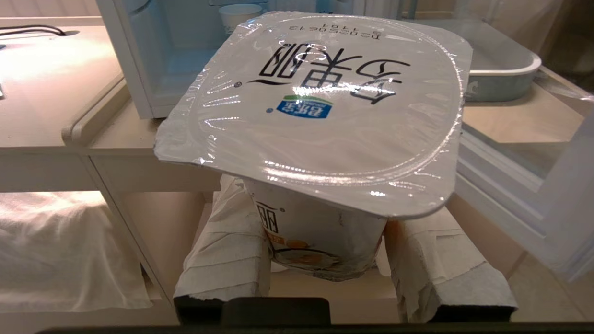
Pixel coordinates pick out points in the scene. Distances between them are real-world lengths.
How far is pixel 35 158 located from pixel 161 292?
434 mm

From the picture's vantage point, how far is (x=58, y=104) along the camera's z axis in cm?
58.7

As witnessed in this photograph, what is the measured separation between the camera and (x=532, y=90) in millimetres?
612

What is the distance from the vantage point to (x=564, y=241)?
10.47 inches

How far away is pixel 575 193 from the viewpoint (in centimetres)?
25.1

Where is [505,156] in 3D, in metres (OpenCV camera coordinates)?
(0.220, -0.011, 0.330)

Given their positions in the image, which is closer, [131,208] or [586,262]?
[586,262]

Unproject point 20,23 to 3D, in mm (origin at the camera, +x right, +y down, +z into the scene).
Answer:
(-875, -454, 993)

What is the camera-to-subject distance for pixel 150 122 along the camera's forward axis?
1.748 feet

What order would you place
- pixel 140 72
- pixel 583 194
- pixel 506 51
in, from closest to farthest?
1. pixel 583 194
2. pixel 140 72
3. pixel 506 51

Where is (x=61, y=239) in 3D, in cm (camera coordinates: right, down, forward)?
(-58.8, 18.1, 77.9)

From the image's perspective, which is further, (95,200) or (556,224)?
(95,200)

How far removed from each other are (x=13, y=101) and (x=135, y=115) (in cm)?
26.8

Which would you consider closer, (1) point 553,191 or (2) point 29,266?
(1) point 553,191

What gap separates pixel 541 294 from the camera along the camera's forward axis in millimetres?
1222

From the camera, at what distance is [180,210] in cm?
84.3

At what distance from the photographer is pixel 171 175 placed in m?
0.519

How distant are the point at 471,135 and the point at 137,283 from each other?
832 millimetres

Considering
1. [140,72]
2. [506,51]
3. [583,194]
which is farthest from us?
[506,51]

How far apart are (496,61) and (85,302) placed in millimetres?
1157

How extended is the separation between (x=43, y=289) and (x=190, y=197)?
0.434m

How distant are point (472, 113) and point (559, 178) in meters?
0.323

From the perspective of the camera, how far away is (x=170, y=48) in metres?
0.605
